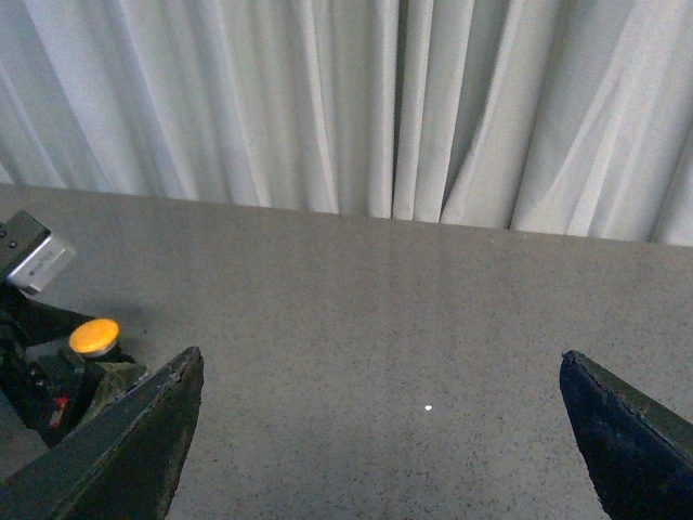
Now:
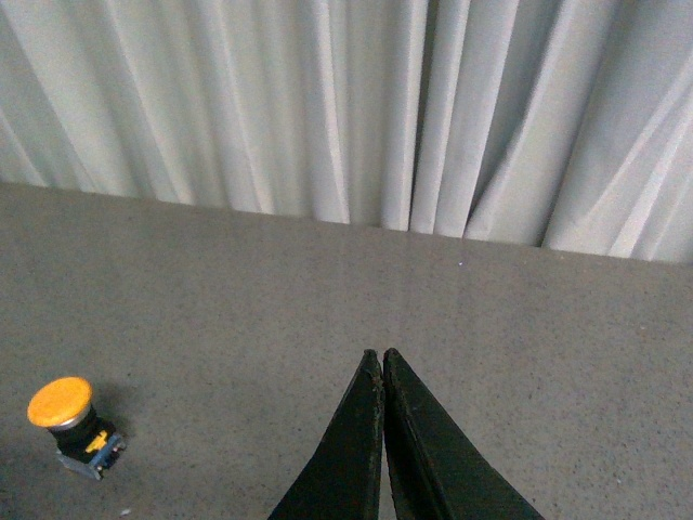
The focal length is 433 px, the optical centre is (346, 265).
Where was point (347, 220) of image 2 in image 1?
[336, 211]
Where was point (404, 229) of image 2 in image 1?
[387, 216]
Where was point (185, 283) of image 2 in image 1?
[192, 262]
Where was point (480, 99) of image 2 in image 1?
[445, 97]
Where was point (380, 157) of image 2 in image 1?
[364, 152]
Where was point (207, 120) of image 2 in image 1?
[211, 123]
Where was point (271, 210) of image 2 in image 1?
[268, 204]
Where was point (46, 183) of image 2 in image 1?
[65, 185]
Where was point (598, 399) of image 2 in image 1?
[544, 343]
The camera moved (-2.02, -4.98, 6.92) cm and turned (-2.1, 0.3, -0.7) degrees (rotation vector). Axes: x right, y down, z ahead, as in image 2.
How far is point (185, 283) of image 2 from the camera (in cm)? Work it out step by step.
Same point in image 1: (192, 262)
Lens distortion: small
With the camera's turn undone = (192, 262) rotated by (2.1, -0.3, 0.7) degrees = (189, 244)
Disparity in y = 244 - 283 = -39 px
Pixels from centre = 244 - 265 = -21 px
Depth = (focal length · move down - pixels from centre · move ahead) / disparity = (433 · (-4.98) - (-21) · 6.92) / (-39) = (-2156.34 - (-145.32)) / (-39) = -2011.02 / (-39) = 51.6 cm
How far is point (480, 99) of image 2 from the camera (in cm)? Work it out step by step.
Same point in image 1: (445, 97)
Lens distortion: small
With the camera's turn undone = (445, 97) rotated by (2.1, -0.3, 0.7) degrees = (446, 80)
Disparity in x = 446 - 480 = -34 px
Pixels from centre = 446 - 346 = 100 px
Depth = (focal length · move right - pixels from centre · move ahead) / disparity = (433 · (-2.02) - 100 · 6.92) / (-34) = (-874.66 - 692) / (-34) = -1566.66 / (-34) = 46.1 cm
